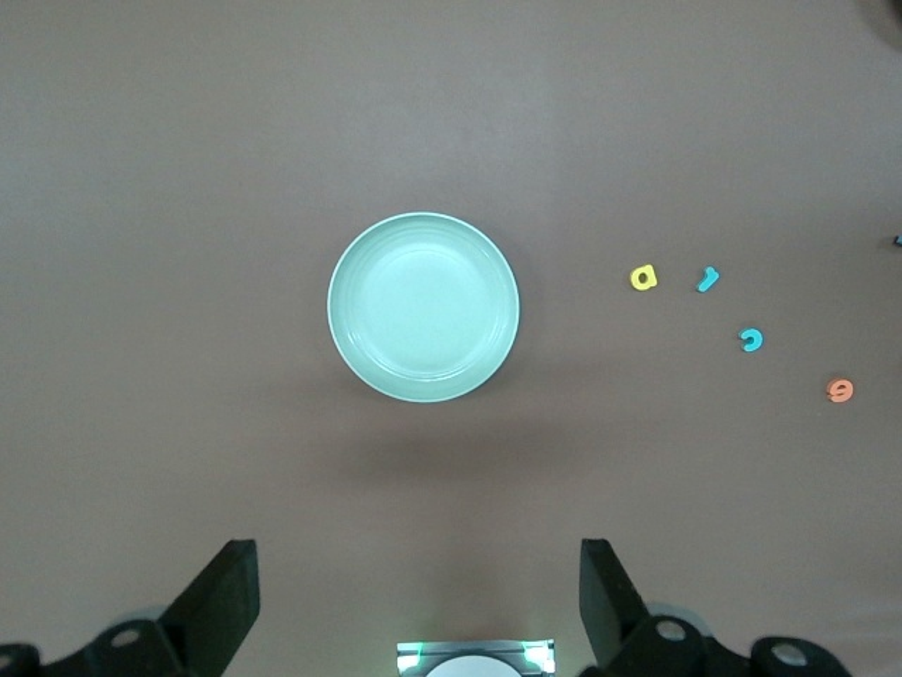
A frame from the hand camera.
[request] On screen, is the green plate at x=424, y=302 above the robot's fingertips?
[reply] yes
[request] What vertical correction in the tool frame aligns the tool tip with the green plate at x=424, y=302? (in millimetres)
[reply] up 70mm
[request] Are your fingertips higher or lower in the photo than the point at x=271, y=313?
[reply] lower
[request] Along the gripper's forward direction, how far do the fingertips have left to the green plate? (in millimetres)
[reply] 427mm
